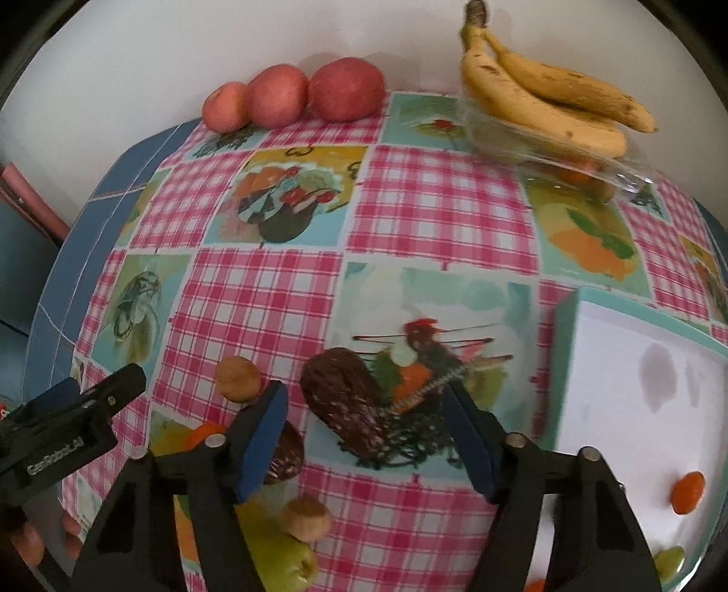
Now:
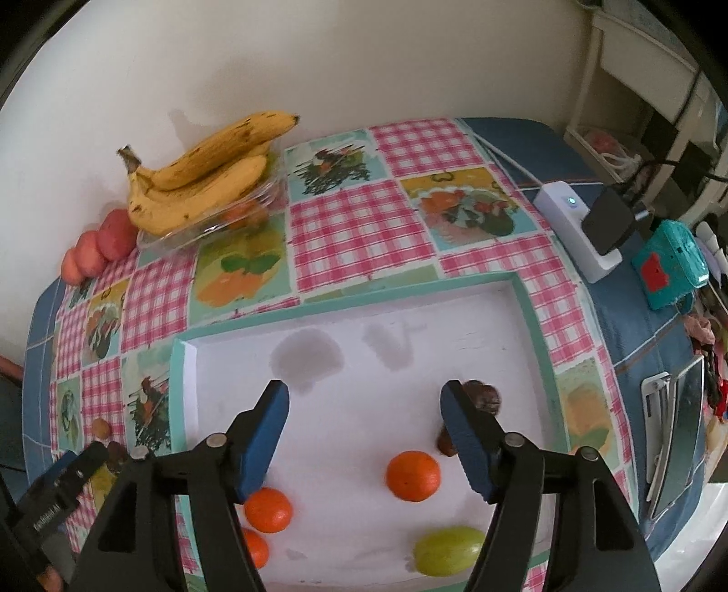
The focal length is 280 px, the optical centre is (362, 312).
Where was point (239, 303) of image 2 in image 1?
[609, 280]
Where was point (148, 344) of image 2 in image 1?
[441, 262]
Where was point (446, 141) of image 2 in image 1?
[692, 215]
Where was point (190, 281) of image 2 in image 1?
[525, 208]
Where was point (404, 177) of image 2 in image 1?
[680, 232]
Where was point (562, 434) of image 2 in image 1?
out of view
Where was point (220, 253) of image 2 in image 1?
[559, 199]
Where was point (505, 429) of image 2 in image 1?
out of view
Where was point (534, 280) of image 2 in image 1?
out of view
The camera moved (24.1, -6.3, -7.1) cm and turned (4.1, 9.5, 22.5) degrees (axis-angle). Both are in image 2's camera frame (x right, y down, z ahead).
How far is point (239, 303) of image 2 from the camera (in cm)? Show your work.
In image 1: (609, 280)
Lens distortion: too large to triangulate
Estimated depth ≈ 23.8 cm
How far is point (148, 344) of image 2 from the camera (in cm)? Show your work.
In image 1: (441, 262)
Lens distortion: too large to triangulate
Estimated depth ≈ 23.7 cm
